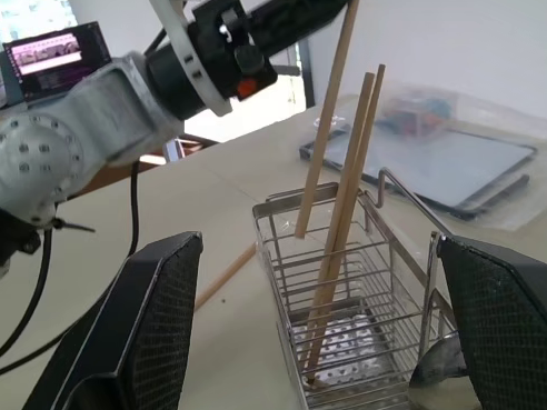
1. Tell me which of the spot at pixel (x=467, y=337) and the spot at pixel (x=41, y=62) is more distant from the lens.
the spot at pixel (x=41, y=62)
2. What is the depth value of the spot at pixel (x=107, y=82)?
0.262 m
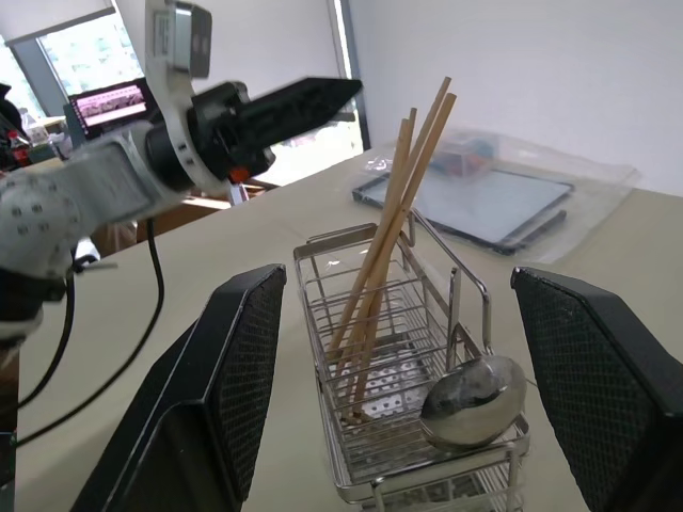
3. Tell me which of the metal spoon @ (x=476, y=400) and the spot at pixel (x=29, y=219) is more distant from the lens.
the spot at pixel (x=29, y=219)
4. What is the depth value of the spot at pixel (x=335, y=336)?
0.308 m
